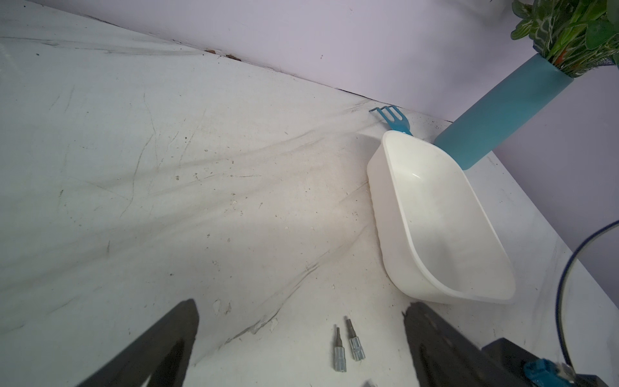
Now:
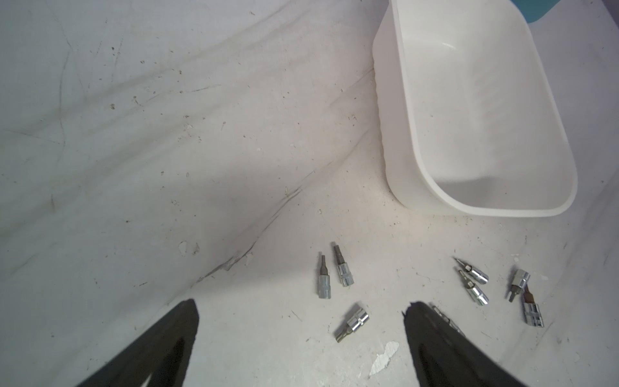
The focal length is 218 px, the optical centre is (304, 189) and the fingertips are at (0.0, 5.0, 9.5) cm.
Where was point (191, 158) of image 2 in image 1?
[233, 227]
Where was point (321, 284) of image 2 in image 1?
[337, 356]
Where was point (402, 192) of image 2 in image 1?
[397, 278]
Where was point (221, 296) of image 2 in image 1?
[246, 360]
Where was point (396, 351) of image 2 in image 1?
out of view
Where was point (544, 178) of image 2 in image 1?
[496, 276]
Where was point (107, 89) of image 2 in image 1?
[175, 164]
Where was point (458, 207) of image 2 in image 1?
[442, 288]
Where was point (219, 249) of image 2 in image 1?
[248, 311]
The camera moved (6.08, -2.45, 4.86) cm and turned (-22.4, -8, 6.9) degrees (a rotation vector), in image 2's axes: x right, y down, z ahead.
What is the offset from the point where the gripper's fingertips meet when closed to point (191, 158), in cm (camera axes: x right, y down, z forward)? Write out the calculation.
Match in image 1: (233, 227)
Lens distortion: small
Without the rotation = (233, 227) rotated by (22.4, 8, -6.9) degrees = (265, 147)
Shift in x = 265 - 191 = 74 px
Pixels from centre = 265 - 304 = -39 px
Depth = (focal length × move right - pixels from centre × move ahead) / shift = (218 × 6.08 - (-39) × 4.86) / 74 = (1325.44 - (-189.54)) / 74 = 1514.98 / 74 = 20.5 cm
Right of the camera = (x - centre x) × depth / focal length = (191 - 304) × 20.5 / 218 = -10.6 cm
Down from the camera = (y - centre y) × depth / focal length = (158 - 189) × 20.5 / 218 = -2.9 cm
Offset = (right, down, depth) - fingertips = (-10.6, -2.9, 20.5) - (0.0, 5.0, 9.5) = (-10.6, -7.9, 11.0) cm
Would the fingertips close on that exact spot? no
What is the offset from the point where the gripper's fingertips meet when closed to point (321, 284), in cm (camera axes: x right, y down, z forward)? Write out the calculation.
Match in image 1: (337, 356)
Lens distortion: small
Without the rotation = (337, 356) rotated by (22.4, 8, -6.9) degrees = (373, 245)
Shift in x = 373 - 321 = 52 px
Pixels from centre = 373 - 304 = 69 px
Depth = (focal length × move right - pixels from centre × move ahead) / shift = (218 × 6.08 - 69 × 4.86) / 52 = (1325.44 - 335.34) / 52 = 990.1 / 52 = 19.0 cm
Right of the camera ≈ 1.5 cm
Down from the camera ≈ 7.7 cm
Offset = (right, down, depth) - fingertips = (1.5, 7.7, 19.0) - (0.0, 5.0, 9.5) = (1.5, 2.7, 9.5) cm
Would the fingertips close on that exact spot? no
